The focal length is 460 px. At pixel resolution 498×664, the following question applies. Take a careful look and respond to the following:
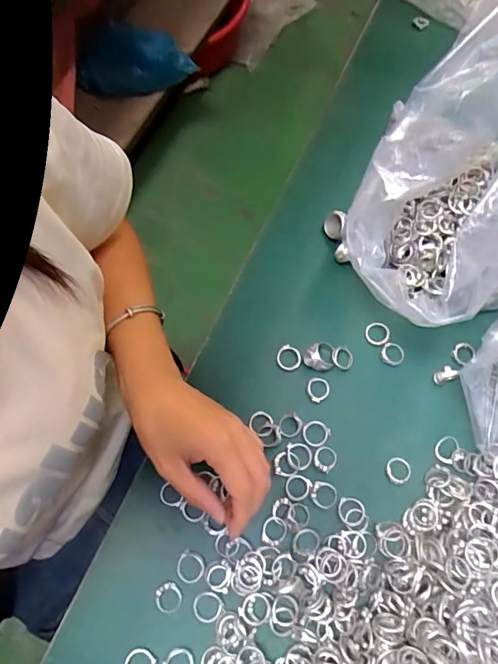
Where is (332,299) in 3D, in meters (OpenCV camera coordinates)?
(0.082, -0.032, 0.451)

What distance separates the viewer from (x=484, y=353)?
0.351 m

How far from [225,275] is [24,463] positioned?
104.3 cm

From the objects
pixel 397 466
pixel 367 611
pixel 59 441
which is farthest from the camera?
pixel 397 466

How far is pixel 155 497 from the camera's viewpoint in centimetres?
38.8

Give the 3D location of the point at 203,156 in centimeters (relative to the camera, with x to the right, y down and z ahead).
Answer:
(-13.3, -51.3, 134.6)

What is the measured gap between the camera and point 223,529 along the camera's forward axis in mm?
379

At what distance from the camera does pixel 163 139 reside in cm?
135.9

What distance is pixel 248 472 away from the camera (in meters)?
0.313

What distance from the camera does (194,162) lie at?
1.346 meters

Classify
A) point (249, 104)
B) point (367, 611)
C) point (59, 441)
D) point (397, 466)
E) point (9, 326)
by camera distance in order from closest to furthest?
point (9, 326) < point (59, 441) < point (367, 611) < point (397, 466) < point (249, 104)

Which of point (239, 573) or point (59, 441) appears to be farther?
point (239, 573)

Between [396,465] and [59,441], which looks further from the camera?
[396,465]

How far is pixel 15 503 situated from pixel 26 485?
1.2cm

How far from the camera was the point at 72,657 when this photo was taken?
353mm

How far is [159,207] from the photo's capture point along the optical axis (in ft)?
4.215

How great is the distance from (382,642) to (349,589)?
40mm

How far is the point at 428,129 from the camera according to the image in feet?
1.091

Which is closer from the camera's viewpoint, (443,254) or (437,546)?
(437,546)

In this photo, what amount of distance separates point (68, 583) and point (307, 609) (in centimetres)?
26.4

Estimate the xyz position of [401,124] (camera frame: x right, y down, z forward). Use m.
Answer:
(0.112, -0.152, 0.339)

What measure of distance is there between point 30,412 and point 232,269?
1.034 metres

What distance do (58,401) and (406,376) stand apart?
0.299 m
